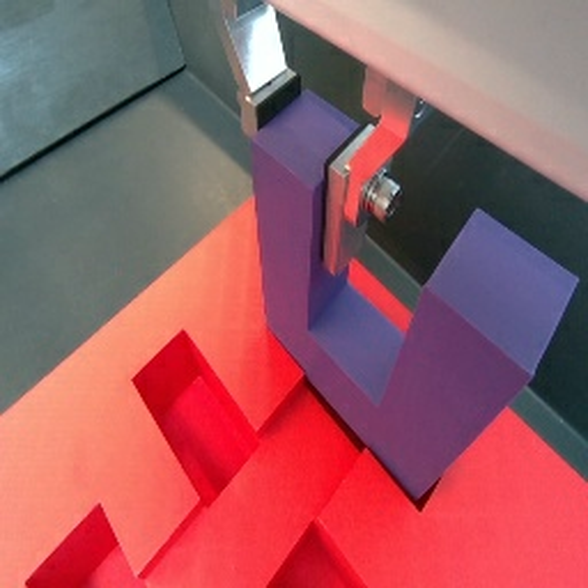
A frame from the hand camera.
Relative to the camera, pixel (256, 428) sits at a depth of 0.18m.
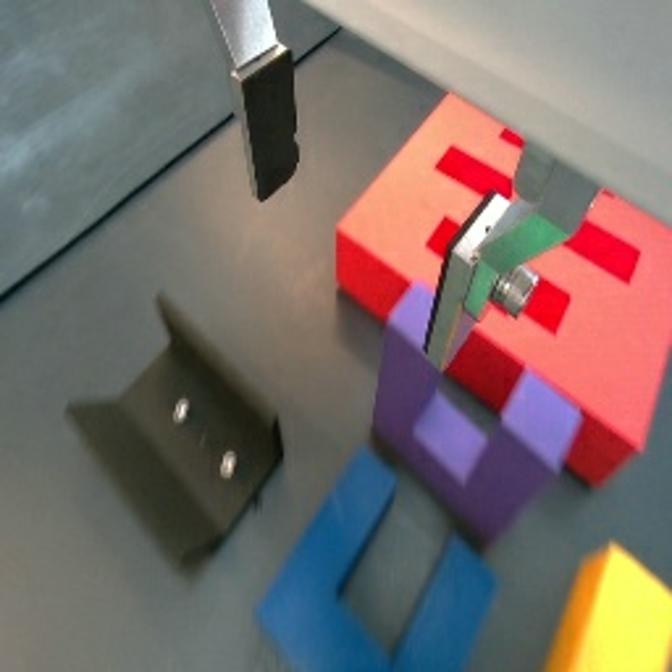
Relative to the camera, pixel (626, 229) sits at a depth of 0.32m.
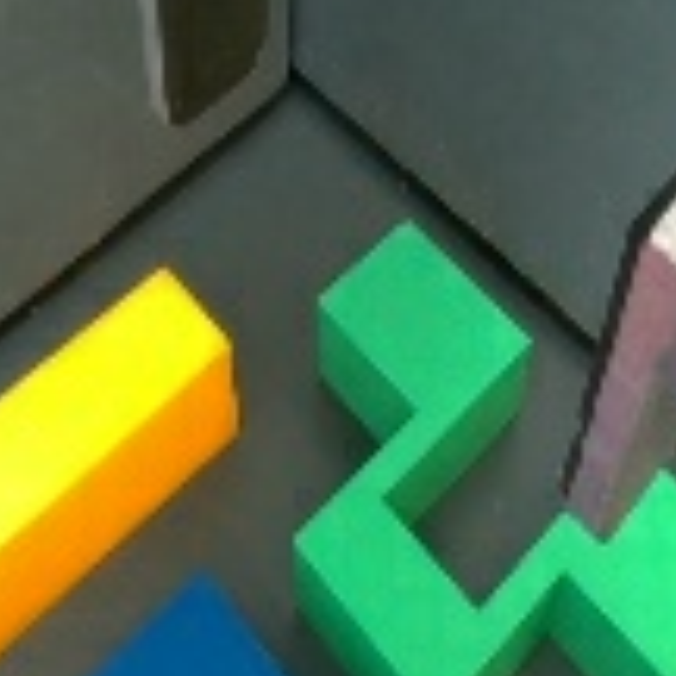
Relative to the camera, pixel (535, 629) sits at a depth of 0.30m.
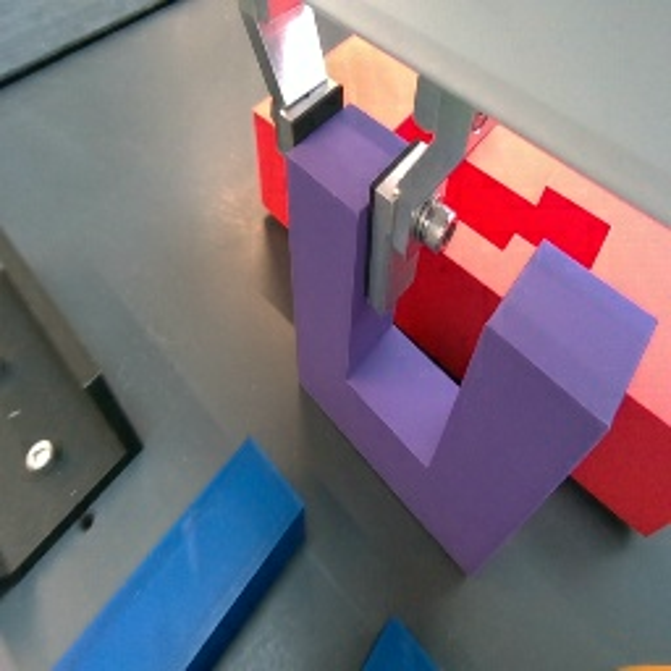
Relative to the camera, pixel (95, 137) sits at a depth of 0.28m.
